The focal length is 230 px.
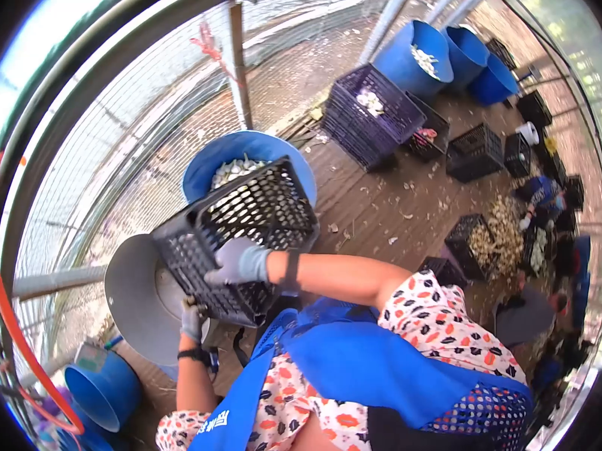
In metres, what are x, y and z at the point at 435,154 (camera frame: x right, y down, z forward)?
(1.021, -0.555, 1.496)

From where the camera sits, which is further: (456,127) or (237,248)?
(456,127)

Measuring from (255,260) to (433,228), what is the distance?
1545 mm

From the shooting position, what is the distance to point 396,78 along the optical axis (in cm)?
126.5

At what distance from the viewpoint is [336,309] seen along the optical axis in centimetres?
47.6

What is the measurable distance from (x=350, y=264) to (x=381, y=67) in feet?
5.69

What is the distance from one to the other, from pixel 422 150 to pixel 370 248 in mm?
852

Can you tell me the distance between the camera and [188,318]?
491 millimetres

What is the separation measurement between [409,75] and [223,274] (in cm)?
162.2

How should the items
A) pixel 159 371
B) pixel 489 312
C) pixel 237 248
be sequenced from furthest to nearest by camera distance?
pixel 489 312
pixel 159 371
pixel 237 248

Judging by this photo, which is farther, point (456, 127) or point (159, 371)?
point (456, 127)

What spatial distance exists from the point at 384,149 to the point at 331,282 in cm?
96.2

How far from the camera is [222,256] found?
1.344 ft

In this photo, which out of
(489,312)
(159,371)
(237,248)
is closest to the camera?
(237,248)

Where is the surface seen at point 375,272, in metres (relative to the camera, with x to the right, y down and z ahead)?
(0.112, 0.071, 0.333)

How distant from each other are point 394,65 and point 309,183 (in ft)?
3.92

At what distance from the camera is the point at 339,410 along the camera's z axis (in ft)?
0.40

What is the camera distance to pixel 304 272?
372 millimetres

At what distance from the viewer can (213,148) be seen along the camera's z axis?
1.23m

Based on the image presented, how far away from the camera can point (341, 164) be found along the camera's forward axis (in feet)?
4.71

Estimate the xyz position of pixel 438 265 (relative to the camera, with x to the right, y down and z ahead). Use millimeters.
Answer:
(953, 279, 1396)

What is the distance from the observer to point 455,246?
1.48m

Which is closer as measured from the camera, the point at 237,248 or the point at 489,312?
the point at 237,248
